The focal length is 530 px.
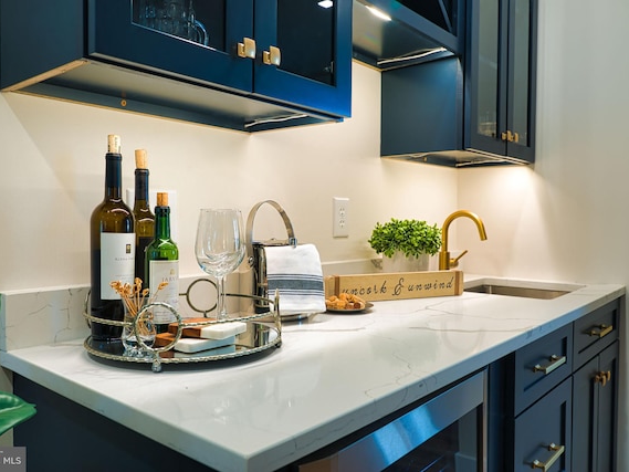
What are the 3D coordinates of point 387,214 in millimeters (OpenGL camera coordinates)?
(274, 79, -1979)

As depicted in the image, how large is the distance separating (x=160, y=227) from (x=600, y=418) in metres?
1.62

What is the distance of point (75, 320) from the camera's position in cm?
105

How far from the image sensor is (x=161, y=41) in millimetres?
853

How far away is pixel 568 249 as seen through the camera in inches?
82.7

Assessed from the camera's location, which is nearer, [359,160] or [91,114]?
[91,114]

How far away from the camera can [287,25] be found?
1.10 m

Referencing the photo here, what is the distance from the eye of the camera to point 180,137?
4.09 feet

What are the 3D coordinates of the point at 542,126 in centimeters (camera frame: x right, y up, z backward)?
(92, 44, -214)

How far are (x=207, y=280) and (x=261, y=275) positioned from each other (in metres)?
0.13

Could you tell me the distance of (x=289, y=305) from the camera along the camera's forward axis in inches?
49.0

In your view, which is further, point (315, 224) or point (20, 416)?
point (315, 224)

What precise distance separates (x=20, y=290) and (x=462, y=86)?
146 centimetres

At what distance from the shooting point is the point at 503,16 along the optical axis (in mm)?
1932

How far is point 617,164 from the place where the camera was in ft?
6.50

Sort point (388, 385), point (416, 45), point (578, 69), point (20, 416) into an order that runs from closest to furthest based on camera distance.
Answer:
point (20, 416) → point (388, 385) → point (416, 45) → point (578, 69)

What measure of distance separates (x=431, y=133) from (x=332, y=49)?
718mm

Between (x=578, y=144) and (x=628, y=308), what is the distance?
2.13 ft

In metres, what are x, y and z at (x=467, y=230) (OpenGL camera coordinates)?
(0.69, 0.02, -2.38)

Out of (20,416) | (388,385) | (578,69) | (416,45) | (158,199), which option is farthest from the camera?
(578,69)

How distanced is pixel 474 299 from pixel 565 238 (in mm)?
710

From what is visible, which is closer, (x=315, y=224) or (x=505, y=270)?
(x=315, y=224)

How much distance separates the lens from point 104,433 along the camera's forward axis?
0.86 metres
